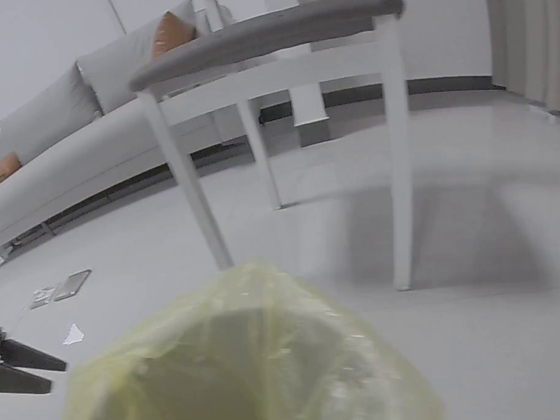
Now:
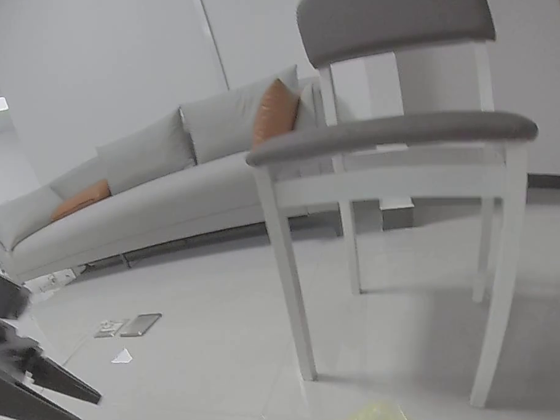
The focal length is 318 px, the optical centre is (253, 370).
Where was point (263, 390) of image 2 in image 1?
hidden
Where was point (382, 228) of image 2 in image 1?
[300, 146]
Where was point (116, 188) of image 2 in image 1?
[25, 158]
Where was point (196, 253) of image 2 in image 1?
[117, 205]
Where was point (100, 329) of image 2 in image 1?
[34, 300]
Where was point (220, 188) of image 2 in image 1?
[127, 133]
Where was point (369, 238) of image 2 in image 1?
[287, 156]
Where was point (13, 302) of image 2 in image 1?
moved
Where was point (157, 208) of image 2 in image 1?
[69, 167]
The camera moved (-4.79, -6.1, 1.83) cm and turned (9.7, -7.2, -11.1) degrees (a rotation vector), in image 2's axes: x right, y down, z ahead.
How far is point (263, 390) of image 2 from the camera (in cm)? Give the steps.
Same point in image 1: hidden, so can't triangulate
Depth by eye ≈ 67.8 cm
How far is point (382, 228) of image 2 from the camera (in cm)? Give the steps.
Same point in image 1: (300, 146)
Lens distortion: too large to triangulate
Depth by eye ≈ 123.9 cm
